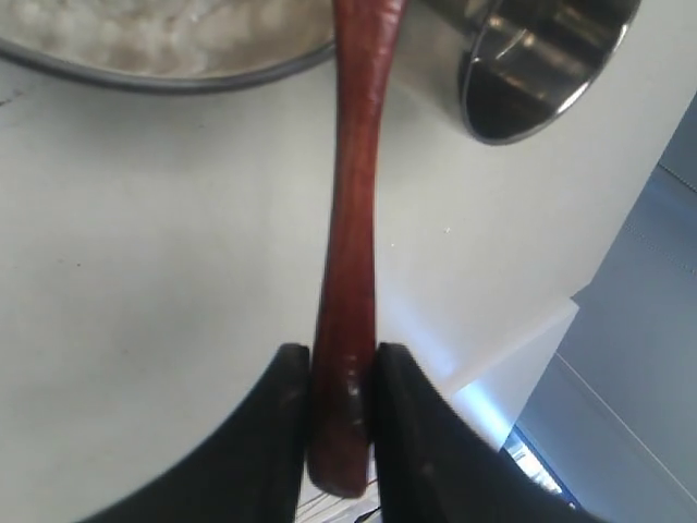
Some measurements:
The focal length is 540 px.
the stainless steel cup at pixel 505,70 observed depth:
7 inches
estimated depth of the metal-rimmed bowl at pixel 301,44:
5 inches
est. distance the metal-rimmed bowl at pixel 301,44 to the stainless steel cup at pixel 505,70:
3 inches
